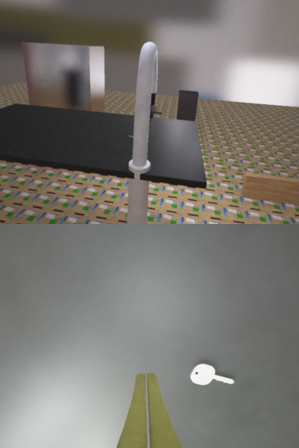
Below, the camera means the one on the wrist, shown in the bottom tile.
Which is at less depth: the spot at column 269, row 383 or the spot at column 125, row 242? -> spot at column 125, row 242
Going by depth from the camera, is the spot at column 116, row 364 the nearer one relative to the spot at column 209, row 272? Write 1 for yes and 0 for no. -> 0
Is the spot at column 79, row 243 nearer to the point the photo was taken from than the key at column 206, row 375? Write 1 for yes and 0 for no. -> 1
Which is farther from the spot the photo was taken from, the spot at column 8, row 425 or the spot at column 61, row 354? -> spot at column 8, row 425
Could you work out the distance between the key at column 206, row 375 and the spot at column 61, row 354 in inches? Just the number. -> 6.4
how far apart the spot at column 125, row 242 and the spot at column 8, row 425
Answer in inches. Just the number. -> 10.1
